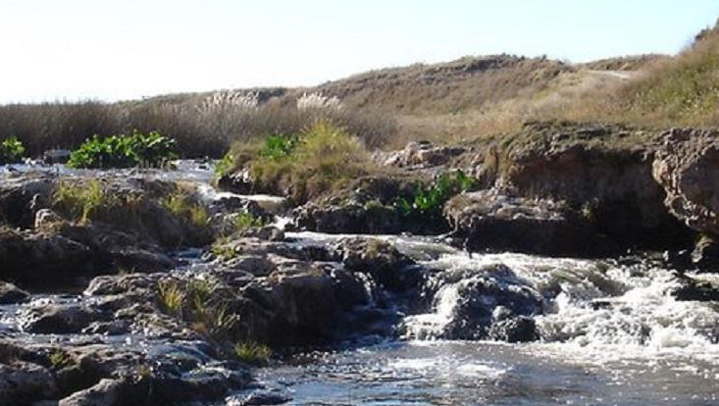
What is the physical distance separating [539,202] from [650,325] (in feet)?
16.4

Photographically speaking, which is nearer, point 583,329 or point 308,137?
point 583,329

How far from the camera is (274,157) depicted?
2295 cm

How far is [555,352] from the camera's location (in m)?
13.2

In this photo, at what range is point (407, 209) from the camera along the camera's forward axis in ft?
63.1

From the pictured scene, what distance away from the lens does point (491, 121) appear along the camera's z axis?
2840cm

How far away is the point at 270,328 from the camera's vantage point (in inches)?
527

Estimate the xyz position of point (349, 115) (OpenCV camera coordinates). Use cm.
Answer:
(-24, -224, 3443)

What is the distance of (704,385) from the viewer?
1114 cm

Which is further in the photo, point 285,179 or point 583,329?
point 285,179

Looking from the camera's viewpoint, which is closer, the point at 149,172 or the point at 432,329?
the point at 432,329

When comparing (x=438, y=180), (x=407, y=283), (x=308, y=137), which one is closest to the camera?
(x=407, y=283)

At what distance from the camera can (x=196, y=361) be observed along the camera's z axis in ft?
35.8

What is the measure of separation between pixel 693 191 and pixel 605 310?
2.90 m

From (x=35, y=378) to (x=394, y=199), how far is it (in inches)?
400

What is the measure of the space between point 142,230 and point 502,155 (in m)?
6.24

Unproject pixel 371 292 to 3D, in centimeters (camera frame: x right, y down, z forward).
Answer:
(14, 102, 1526)

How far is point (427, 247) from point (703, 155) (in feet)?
12.0

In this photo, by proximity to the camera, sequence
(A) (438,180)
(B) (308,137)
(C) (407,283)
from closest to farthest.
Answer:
(C) (407,283) → (A) (438,180) → (B) (308,137)

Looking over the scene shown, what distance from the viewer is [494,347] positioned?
13.6 metres

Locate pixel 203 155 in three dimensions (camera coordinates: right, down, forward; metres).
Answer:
(-3.71, -1.13, 32.35)

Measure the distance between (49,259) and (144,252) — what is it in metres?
1.16

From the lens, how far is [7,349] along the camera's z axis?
10.2 meters
